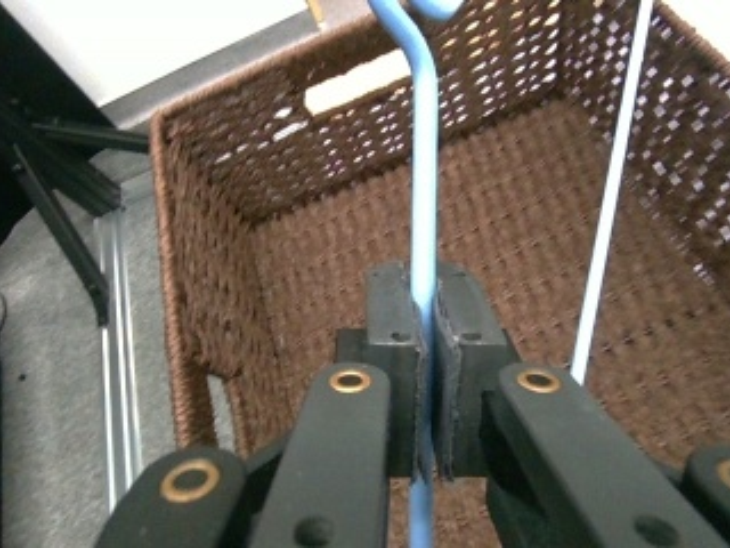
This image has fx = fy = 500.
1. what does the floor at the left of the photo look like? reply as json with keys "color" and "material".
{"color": "grey", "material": "carpet"}
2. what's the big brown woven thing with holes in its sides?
a wicker-style basket
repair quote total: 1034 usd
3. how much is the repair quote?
1034 usd
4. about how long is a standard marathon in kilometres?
about 42.2 km
5. Compare the basket floor at x=521, y=229 with the point at x=669, y=174: which one is closer to the camera?
The point at x=669, y=174 is the nearer one.
6. How far is the point at x=372, y=176 from where the picture was taken, in cm?
Roughly 36 cm from the viewpoint.
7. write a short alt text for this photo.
a dark gripper holds a thin light blue plastic-looking rod over a brown woven basket.
